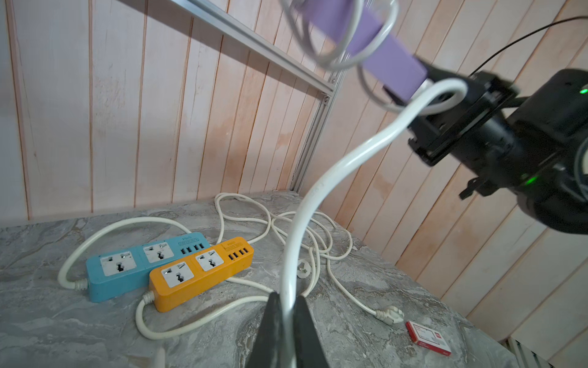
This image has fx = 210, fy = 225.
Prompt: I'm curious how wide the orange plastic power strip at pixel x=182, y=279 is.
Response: 55 millimetres.

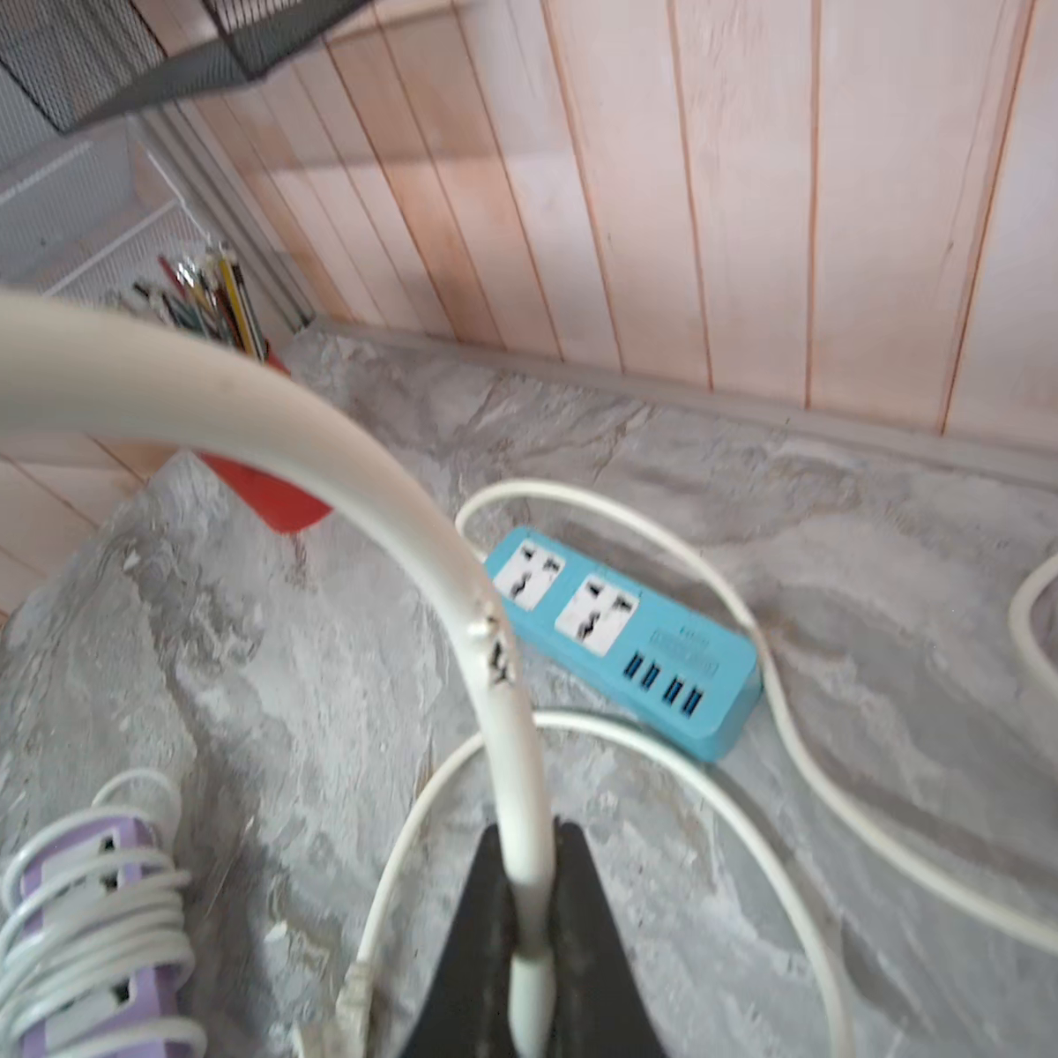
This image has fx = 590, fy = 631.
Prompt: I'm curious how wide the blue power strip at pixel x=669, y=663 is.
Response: 55 millimetres.

